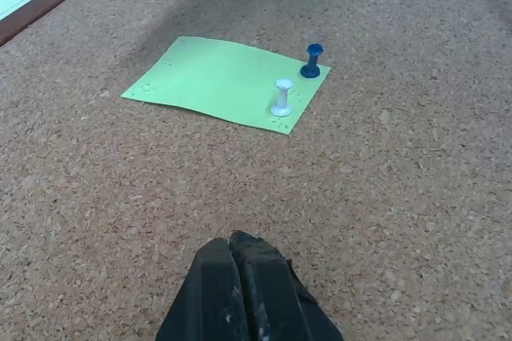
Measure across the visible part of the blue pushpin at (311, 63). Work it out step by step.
True size ≈ 1.4 cm
Endpoints: (309, 78), (314, 43)
Apparent size = √((314 − 309)² + (78 − 43)²) = 35 px
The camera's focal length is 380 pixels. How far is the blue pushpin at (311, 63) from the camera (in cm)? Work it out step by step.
Depth = focal length × true size / apparent size = 380 × 1.4 / 35 = 15.2 cm
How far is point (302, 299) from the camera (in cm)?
7.3
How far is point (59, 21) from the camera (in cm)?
20.8
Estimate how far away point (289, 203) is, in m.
0.118
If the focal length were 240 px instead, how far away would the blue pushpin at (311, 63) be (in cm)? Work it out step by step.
Depth = focal length × true size / apparent size = 240 × 1.4 / 35 = 9.6 cm
